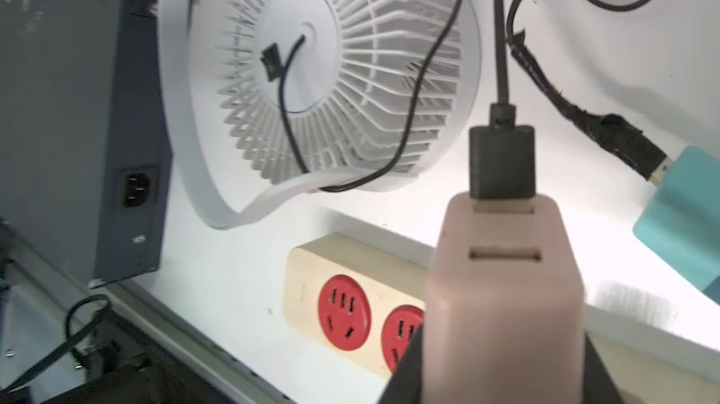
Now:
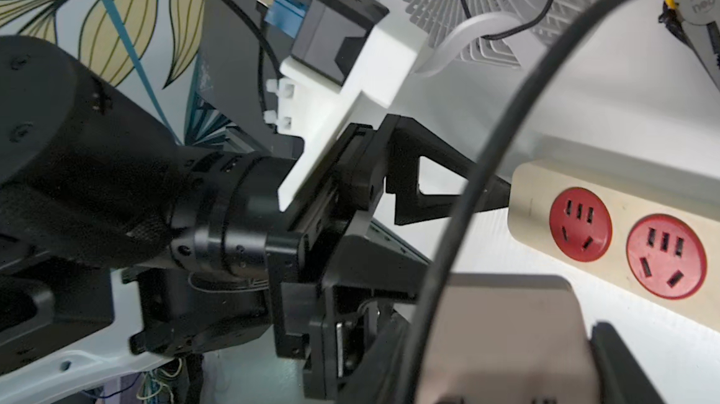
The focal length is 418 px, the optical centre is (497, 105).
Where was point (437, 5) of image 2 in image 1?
[263, 121]
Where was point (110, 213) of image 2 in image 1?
moved
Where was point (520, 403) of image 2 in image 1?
out of view
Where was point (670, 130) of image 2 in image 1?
hidden
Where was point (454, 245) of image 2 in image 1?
moved
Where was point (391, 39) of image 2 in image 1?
moved
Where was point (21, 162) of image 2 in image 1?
moved
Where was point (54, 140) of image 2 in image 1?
moved
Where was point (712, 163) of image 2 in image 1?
hidden
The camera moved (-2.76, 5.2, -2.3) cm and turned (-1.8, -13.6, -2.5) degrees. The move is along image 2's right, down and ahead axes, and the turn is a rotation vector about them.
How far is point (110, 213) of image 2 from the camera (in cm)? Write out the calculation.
In image 1: it moved, so can't triangulate
Depth ≈ 16.0 cm
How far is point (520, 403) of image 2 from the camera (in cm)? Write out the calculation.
In image 1: out of view, so can't triangulate
Depth ≈ 7.1 cm
